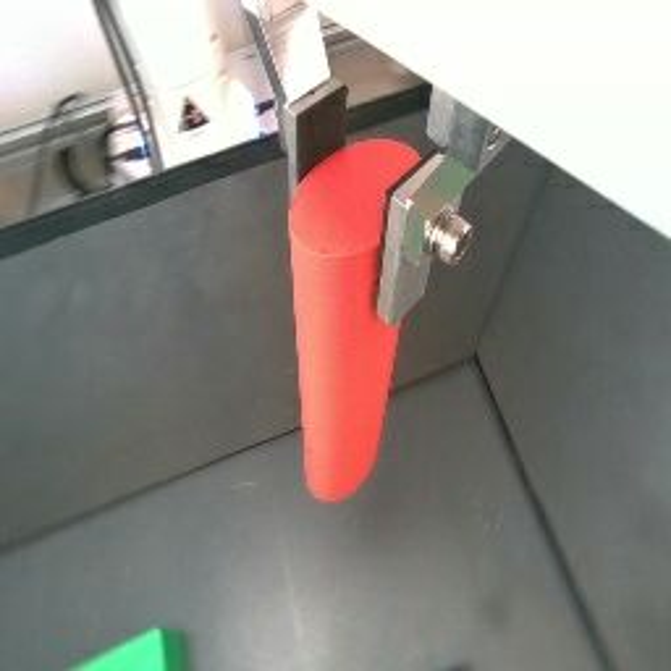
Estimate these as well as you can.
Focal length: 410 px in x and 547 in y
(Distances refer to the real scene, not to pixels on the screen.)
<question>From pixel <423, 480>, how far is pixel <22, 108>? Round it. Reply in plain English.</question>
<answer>I'd say 83 cm.</answer>
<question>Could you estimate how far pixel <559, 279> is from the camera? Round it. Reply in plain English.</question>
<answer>41 cm, roughly.</answer>
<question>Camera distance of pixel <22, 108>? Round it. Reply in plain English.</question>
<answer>Looks like 73 cm.</answer>
